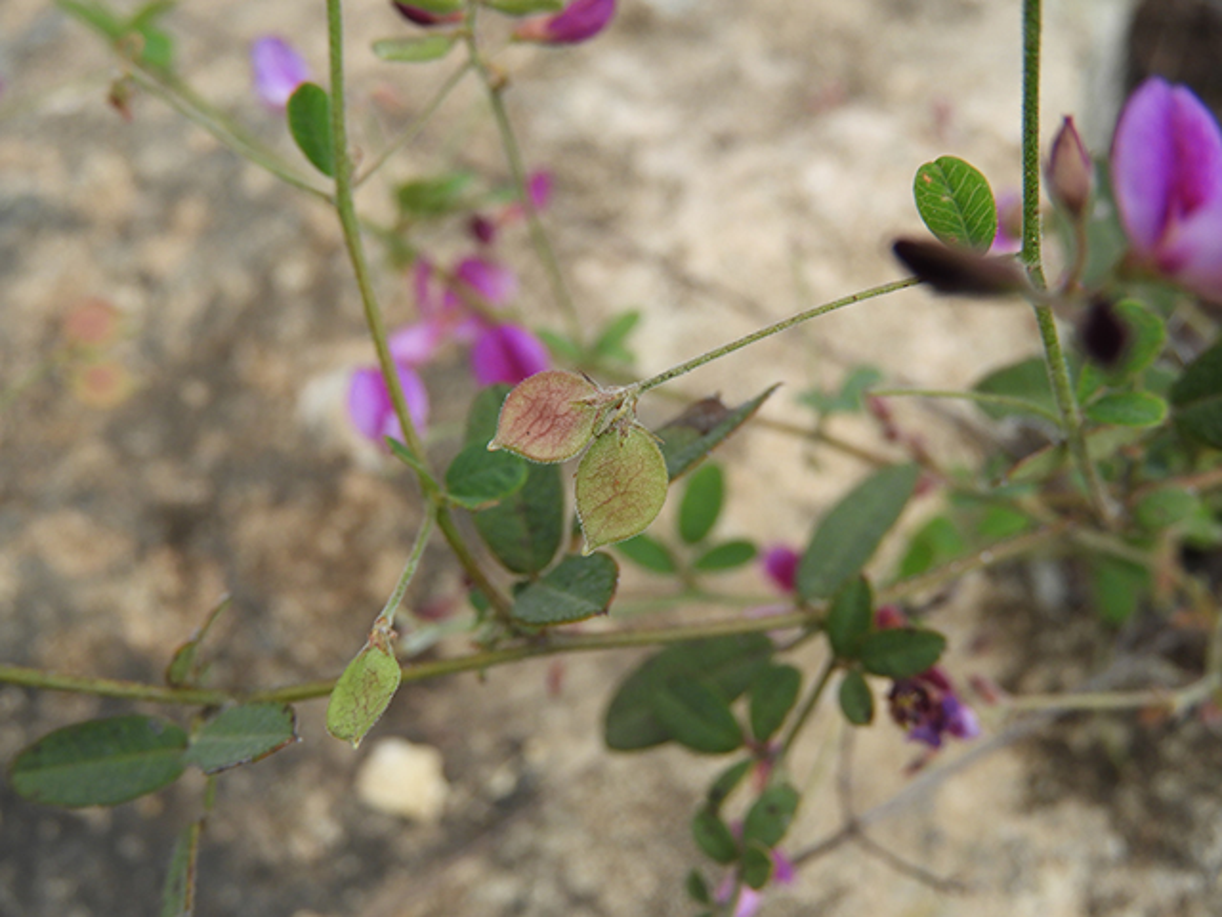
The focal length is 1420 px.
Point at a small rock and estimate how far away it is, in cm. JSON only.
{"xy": [403, 780], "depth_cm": 8.7}
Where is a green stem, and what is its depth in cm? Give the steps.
Pixel: (524, 184)
Edges: (470, 4), (581, 344)
Size in pixels = √((581 − 470)² + (344 − 4)²) = 358 px
Physical size ≈ 2.0 cm
Distance = focal length × physical size / size in pixels = 1420 × 2.0 / 358 = 7.9 cm
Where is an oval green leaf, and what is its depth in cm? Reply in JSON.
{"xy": [100, 763], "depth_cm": 5.6}
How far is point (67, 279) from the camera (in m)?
0.11
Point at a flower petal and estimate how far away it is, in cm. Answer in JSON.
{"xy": [1144, 163], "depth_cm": 4.8}
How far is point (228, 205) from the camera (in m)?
0.11
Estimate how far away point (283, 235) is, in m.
0.11
